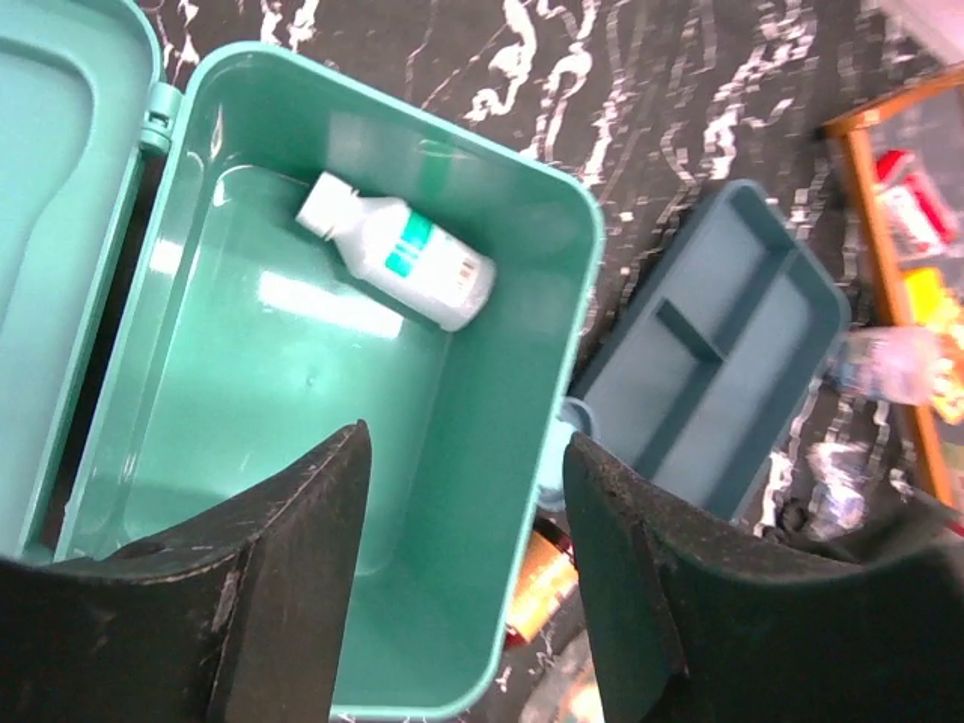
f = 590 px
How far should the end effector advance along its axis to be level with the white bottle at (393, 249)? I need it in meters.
0.145 meters
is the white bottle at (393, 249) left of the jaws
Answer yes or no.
yes
